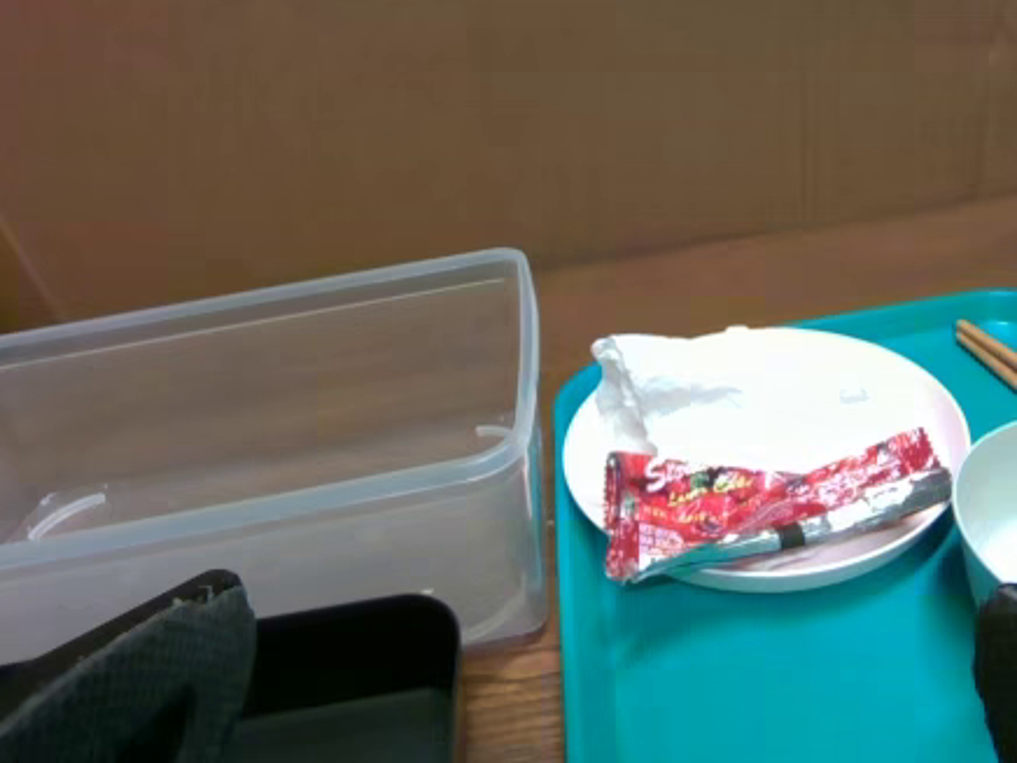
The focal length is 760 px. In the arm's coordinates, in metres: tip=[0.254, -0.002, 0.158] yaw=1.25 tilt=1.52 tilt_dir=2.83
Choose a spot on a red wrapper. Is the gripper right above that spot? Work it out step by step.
Red wrapper: pixel (686, 507)
Spot straight below the gripper: below the image
Offset right in the image ≈ 0.011 m
Offset up in the image ≈ 0.161 m
Image right, in the arm's axes = (cos(yaw), sin(yaw)) = (cos(1.25), sin(1.25)) = (0.315, 0.949)
Image up, in the arm's axes = (-sin(yaw), cos(yaw)) = (-0.949, 0.315)
Move = offset right · image right + offset up · image up = 0.011 · (0.315, 0.949) + 0.161 · (-0.949, 0.315) = (-0.149, 0.061) m
New position = tip + move = (0.254, -0.002) + (-0.149, 0.061) = (0.105, 0.059) m
Length of the move = √((-0.149)² + 0.061²) = 0.161 m
Lined up (within 0.02 m)? 0.161 ≥ 0.02, so no
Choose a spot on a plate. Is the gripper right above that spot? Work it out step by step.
Plate: pixel (899, 397)
Spot straight below the gripper: below the image
Offset right in the image ≈ 0.120 m
Offset up in the image ≈ 0.247 m
Image right, in the arm's axes = (cos(yaw), sin(yaw)) = (cos(1.25), sin(1.25)) = (0.315, 0.949)
Image up, in the arm's axes = (-sin(yaw), cos(yaw)) = (-0.949, 0.315)
Move = offset right · image right + offset up · image up = 0.120 · (0.315, 0.949) + 0.247 · (-0.949, 0.315) = (-0.197, 0.192) m
New position = tip + move = (0.254, -0.002) + (-0.197, 0.192) = (0.057, 0.190) m
Length of the move = √((-0.197)² + 0.192²) = 0.275 m
Lined up (within 0.02 m)? 0.275 ≥ 0.02, so no
